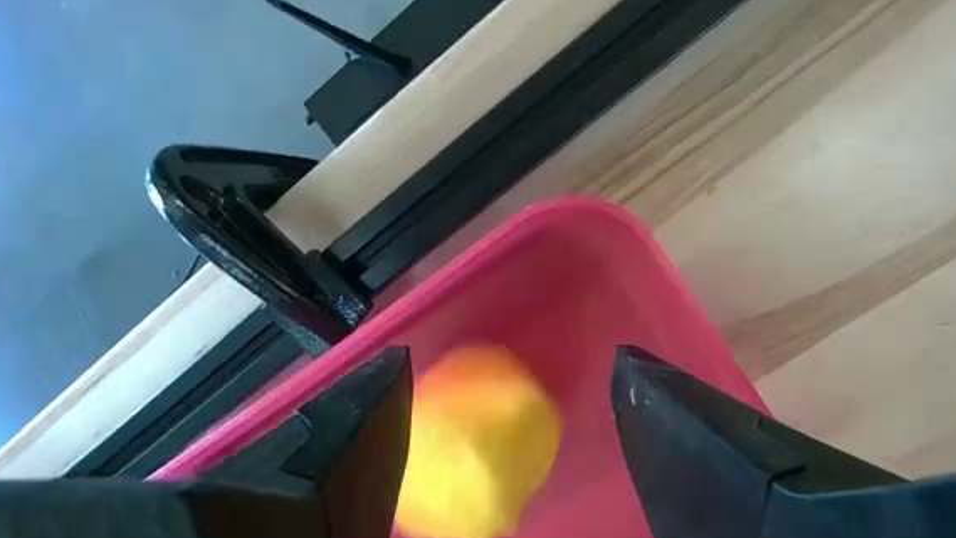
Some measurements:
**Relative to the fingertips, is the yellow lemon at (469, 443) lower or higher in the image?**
In the image, the yellow lemon at (469, 443) appears lower than the fingertips.

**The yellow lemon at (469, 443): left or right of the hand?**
I'm going with left.

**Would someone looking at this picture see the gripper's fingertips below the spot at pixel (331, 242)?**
Yes.

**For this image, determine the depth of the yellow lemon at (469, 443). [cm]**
Depth: 13.8 centimeters.

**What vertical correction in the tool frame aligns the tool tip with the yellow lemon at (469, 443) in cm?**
3.1 centimeters down in the wrist view.

